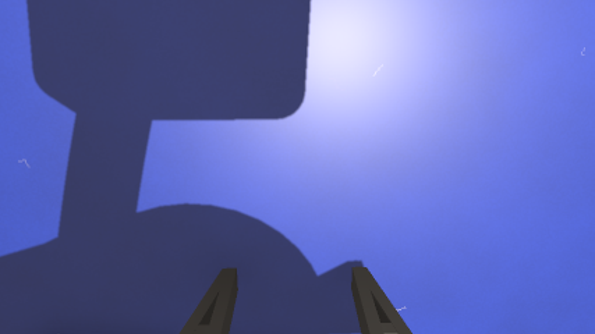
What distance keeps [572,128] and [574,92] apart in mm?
11

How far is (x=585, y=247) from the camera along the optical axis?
5.00 inches

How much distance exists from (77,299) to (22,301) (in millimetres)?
17

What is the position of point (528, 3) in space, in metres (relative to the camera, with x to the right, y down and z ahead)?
(0.063, -0.045, 0.100)

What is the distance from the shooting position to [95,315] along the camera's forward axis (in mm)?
127

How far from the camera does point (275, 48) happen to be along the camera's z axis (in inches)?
3.98

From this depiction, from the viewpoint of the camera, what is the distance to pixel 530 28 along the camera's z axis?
103mm

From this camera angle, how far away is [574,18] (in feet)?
0.34

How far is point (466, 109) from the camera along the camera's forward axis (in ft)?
0.36

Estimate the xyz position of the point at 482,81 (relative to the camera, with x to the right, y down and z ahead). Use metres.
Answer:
(0.053, -0.025, 0.107)

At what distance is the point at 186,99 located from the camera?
0.10m

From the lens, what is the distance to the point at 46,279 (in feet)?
0.40

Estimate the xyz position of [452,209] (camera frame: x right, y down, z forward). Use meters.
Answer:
(0.048, 0.013, 0.120)

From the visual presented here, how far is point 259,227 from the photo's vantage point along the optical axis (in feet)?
0.39

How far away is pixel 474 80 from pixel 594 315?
9.6 cm
